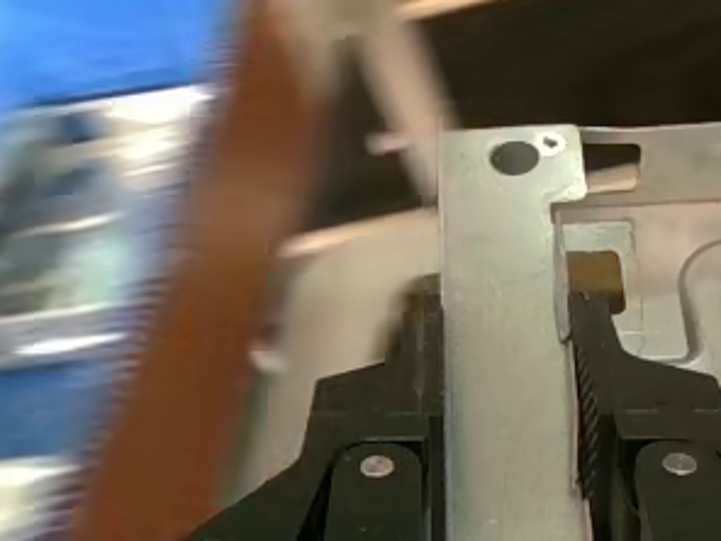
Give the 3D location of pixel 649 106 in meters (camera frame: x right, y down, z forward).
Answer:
(0.452, -0.256, 1.637)

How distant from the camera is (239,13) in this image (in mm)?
291

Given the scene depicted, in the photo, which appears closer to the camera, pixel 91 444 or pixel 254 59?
pixel 91 444

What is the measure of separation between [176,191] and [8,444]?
12.3cm

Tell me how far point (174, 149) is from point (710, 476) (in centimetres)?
29.3

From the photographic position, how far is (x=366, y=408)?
135mm

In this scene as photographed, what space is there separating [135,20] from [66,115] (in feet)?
0.15

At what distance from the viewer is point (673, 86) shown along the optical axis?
5.420ft

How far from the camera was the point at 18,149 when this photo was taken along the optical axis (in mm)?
385

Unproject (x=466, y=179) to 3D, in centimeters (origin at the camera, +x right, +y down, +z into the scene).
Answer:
(1.9, -1.6, 18.2)

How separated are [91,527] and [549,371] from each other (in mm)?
81

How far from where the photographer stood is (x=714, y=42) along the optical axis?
1688 millimetres

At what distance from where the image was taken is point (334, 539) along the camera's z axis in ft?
0.35

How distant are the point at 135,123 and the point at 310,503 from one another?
300 millimetres

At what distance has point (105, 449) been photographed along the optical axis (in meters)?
0.18

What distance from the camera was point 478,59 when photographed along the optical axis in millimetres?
1904

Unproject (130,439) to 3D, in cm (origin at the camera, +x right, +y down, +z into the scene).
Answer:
(-4.2, 3.1, 19.6)

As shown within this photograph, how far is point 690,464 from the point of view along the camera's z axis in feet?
0.38

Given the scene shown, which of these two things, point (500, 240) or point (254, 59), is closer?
point (500, 240)

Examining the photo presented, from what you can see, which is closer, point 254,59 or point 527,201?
point 527,201

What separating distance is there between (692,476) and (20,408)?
0.827 feet
